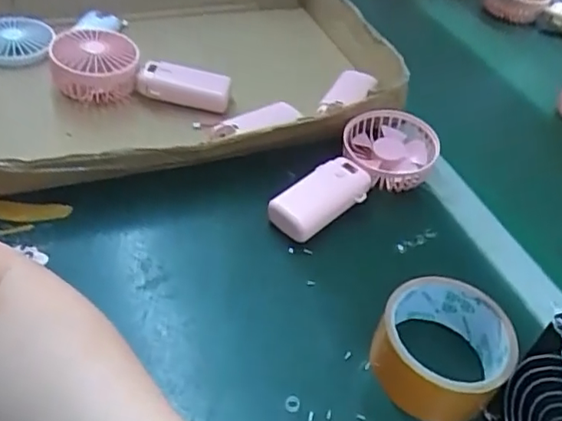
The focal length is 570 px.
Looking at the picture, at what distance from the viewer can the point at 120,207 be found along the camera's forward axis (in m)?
0.489

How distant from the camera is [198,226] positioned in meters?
0.491

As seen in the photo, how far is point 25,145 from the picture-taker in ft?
1.621

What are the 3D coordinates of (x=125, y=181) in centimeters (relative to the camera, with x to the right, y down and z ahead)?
(-13.5, -2.5, 49.5)

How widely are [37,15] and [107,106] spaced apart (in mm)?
152

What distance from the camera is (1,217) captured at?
459mm

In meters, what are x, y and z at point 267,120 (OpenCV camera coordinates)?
(-0.014, -0.091, 0.577)

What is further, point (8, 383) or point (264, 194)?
point (264, 194)

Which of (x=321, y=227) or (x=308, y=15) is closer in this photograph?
(x=321, y=227)

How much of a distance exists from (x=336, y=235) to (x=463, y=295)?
121 millimetres

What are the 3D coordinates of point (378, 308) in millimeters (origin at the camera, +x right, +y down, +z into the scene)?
(76, 77, 450)

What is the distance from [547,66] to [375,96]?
53.8cm

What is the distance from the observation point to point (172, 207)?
497 mm

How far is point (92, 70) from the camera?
1.785 ft

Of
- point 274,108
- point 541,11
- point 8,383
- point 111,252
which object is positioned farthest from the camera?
point 541,11

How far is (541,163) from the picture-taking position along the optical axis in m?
0.738

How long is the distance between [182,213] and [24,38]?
27.4 centimetres

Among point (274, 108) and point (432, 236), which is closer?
point (432, 236)

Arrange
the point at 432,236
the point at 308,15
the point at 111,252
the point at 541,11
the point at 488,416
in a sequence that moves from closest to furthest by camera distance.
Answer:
the point at 488,416
the point at 111,252
the point at 432,236
the point at 308,15
the point at 541,11

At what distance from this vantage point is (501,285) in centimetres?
46.5

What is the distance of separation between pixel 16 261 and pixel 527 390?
313 millimetres

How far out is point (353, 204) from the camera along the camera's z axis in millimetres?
501

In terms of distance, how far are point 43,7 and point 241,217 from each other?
34.0 cm
